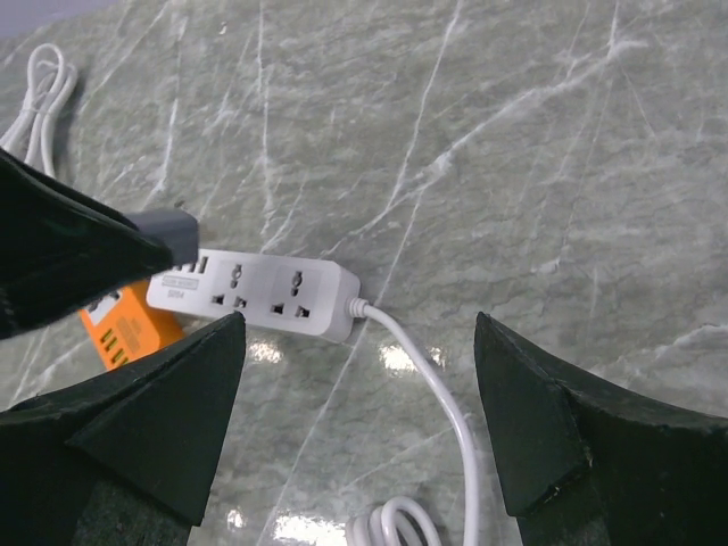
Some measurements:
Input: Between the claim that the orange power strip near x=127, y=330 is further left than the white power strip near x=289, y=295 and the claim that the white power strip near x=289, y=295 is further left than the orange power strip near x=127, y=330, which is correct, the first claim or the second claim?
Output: the first claim
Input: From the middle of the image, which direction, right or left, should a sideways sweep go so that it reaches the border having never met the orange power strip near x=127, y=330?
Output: right
